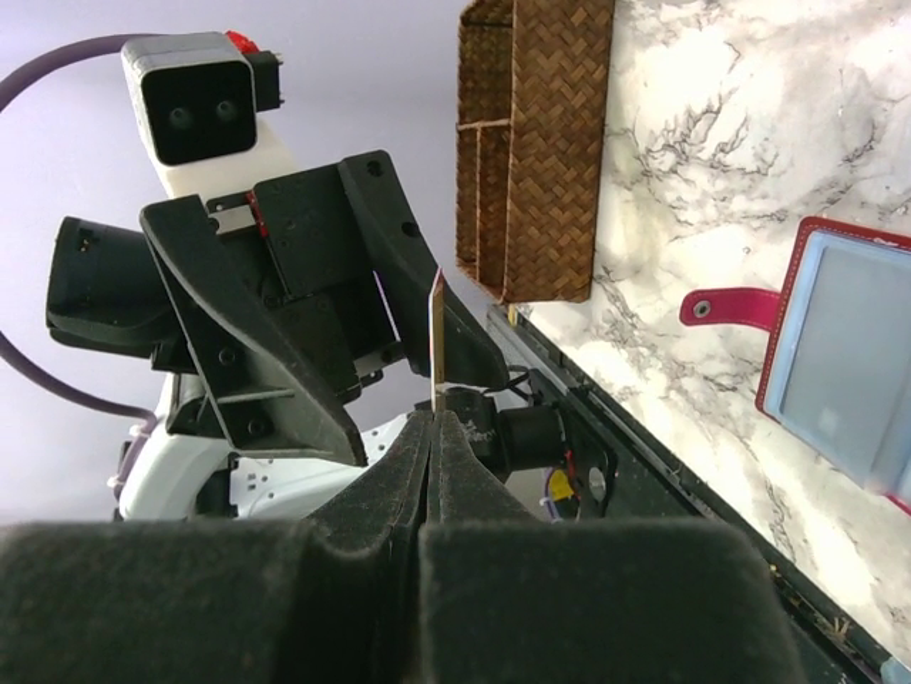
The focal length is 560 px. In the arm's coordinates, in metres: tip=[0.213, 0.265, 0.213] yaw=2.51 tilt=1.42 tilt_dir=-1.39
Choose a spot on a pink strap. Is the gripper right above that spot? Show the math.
Pink strap: pixel (750, 307)
Spot straight below the gripper: right of the image
Offset right in the image ~ -0.112 m
Offset up in the image ~ 0.020 m
Image right, in the arm's axes = (cos(yaw), sin(yaw)) = (cos(2.51), sin(2.51)) = (-0.807, 0.590)
Image up, in the arm's axes = (-sin(yaw), cos(yaw)) = (-0.590, -0.807)
Move = offset right * image right + offset up * image up = -0.112 * (-0.807, 0.590) + 0.020 * (-0.590, -0.807) = (0.079, -0.082) m
Goal = tip + move = (0.213, 0.265) + (0.079, -0.082) = (0.292, 0.183) m
Distance to move = sqrt(0.079**2 + (-0.082)**2) = 0.114 m
Lined up (within 0.02 m)? 0.114 >= 0.02, so no
